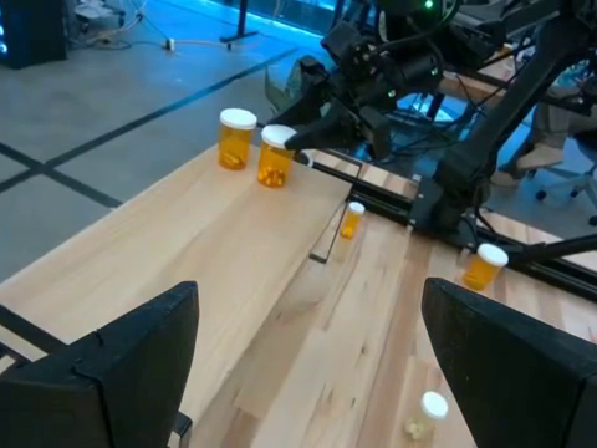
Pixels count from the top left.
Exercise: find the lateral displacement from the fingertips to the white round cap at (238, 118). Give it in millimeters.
56mm left to line up with the white round cap at (238, 118).
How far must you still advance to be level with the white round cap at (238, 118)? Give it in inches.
16.4in in the pointing direction.
